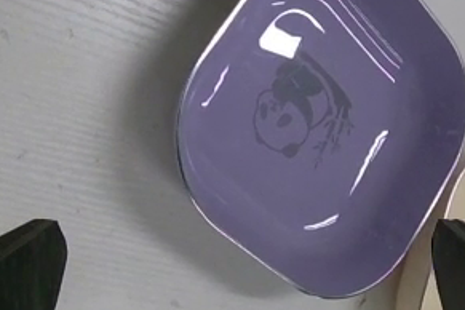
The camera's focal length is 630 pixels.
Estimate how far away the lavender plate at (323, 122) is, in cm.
31.2
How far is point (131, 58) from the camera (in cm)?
25.6
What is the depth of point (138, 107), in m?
0.260
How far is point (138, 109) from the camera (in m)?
0.260
